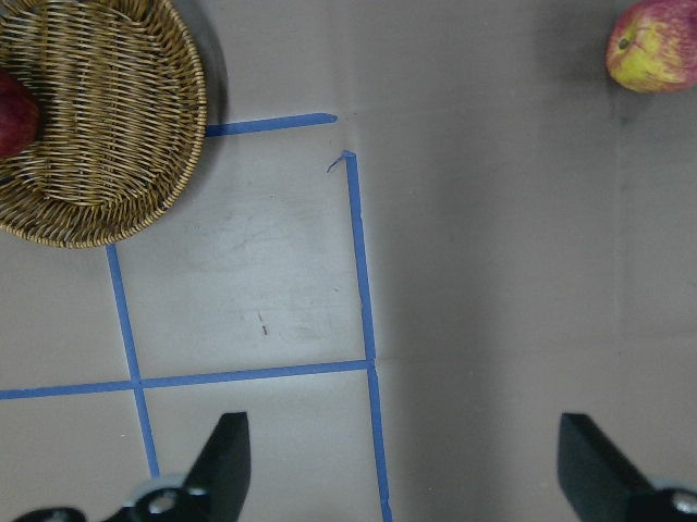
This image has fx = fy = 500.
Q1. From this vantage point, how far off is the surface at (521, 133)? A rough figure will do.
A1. 18 inches.

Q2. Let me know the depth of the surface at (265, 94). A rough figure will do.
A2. 18 inches.

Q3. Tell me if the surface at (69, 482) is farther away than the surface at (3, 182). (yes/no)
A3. Yes.

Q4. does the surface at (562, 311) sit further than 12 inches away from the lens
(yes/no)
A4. Yes.

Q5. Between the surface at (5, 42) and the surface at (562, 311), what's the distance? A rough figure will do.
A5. 22 inches.

